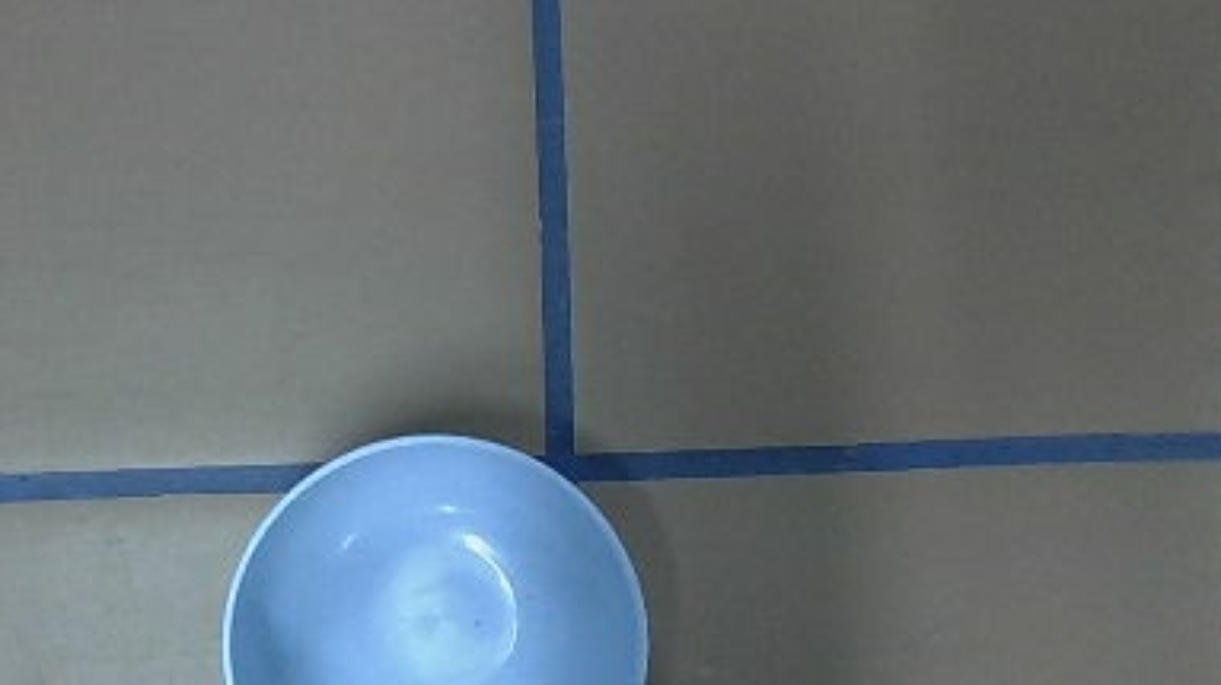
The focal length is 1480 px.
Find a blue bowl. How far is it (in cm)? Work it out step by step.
Position in the image: (431, 622)
Opposite edges: (224, 645), (645, 645)
Apparent size = 645 - 224 = 421 px
Real size ≈ 13.8 cm
Distance = focal length * real size / apparent size = 1480 * 13.8 / 421 = 48.5 cm
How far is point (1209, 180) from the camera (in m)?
0.516
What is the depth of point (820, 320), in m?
0.521
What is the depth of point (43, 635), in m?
0.530
